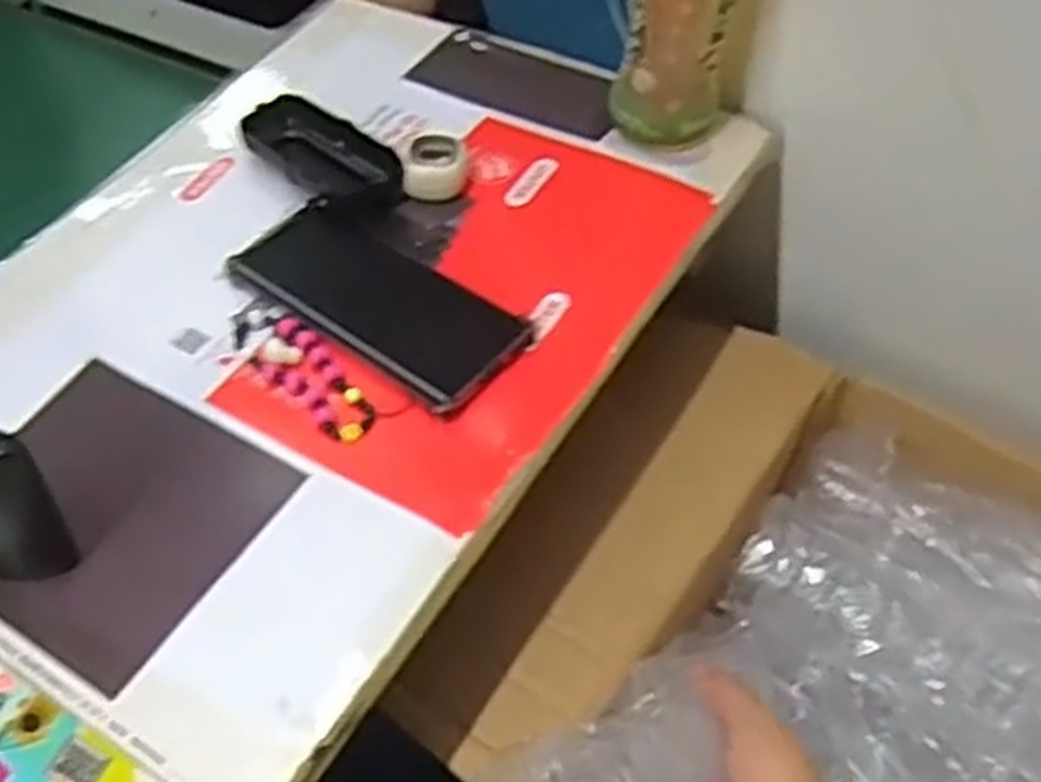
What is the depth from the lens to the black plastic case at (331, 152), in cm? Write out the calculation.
Opposite edges: (253, 109), (397, 202)
True size across the line of sight ≈ 10.5 cm
Size in the image = √((397 − 253)² + (202 − 109)²) = 171 px
Focal length ≈ 1100 px
Depth = focal length × true size / size in the image = 1100 × 10.5 / 171 = 67.5 cm
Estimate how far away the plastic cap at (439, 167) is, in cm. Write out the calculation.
Opposite edges: (435, 132), (435, 202)
True size across the line of sight ≈ 4.2 cm
Size in the image = 202 − 132 = 70 px
Depth = focal length × true size / size in the image = 1100 × 4.2 / 70 = 66.0 cm
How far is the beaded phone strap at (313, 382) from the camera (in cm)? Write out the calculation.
Opposite edges: (245, 308), (363, 435)
True size across the line of sight ≈ 9.1 cm
Size in the image = √((363 − 245)² + (435 − 308)²) = 173 px
Depth = focal length × true size / size in the image = 1100 × 9.1 / 173 = 57.9 cm
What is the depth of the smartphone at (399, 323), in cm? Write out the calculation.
Opposite edges: (275, 228), (494, 376)
True size across the line of sight ≈ 14.6 cm
Size in the image = √((494 − 275)² + (376 − 228)²) = 264 px
Depth = focal length × true size / size in the image = 1100 × 14.6 / 264 = 60.8 cm
